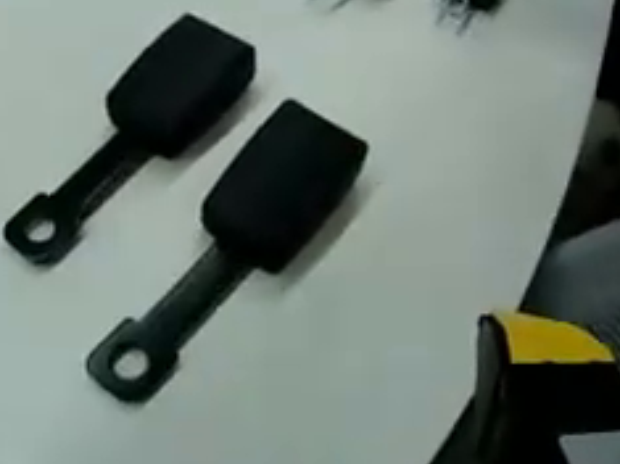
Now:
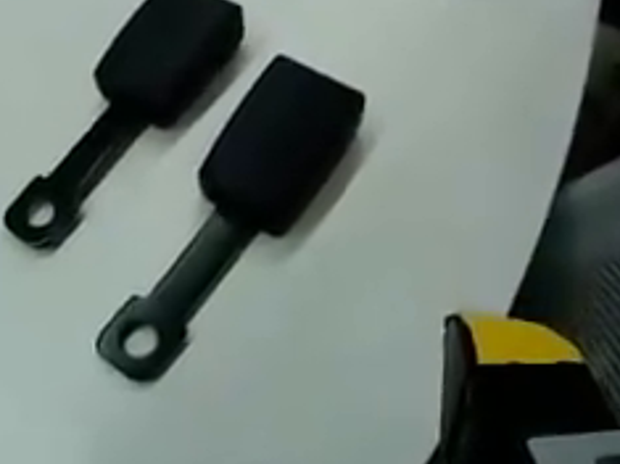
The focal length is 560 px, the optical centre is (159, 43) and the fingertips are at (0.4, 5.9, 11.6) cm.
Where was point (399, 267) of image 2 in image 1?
[388, 311]
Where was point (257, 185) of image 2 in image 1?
[257, 222]
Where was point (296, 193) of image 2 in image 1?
[294, 233]
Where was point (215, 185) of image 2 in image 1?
[216, 219]
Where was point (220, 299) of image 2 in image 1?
[212, 328]
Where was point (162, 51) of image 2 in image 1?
[174, 84]
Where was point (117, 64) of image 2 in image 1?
[129, 92]
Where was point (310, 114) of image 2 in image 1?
[313, 158]
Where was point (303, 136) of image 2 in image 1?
[305, 179]
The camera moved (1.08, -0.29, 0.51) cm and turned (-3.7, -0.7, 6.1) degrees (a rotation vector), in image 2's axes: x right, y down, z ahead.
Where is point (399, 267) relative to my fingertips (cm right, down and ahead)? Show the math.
Same point in image 1: (388, 311)
Lens distortion: too large to triangulate
Depth by eye ≈ 20.3 cm
Right of the camera ≈ 9.9 cm
Down from the camera ≈ 9.3 cm
From the fingertips = (right, down, depth) - fingertips = (9.9, 9.3, 20.3) - (0.4, 5.9, 11.6) = (9.5, 3.4, 8.7) cm
Would the fingertips close on that exact spot? no
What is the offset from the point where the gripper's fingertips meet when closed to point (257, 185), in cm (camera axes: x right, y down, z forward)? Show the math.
Same point in image 1: (257, 222)
Lens distortion: too large to triangulate
Depth by eye ≈ 21.7 cm
Right of the camera ≈ 3.9 cm
Down from the camera ≈ 5.7 cm
From the fingertips = (right, down, depth) - fingertips = (3.9, 5.7, 21.7) - (0.4, 5.9, 11.6) = (3.5, -0.2, 10.1) cm
Would the fingertips close on that exact spot? no
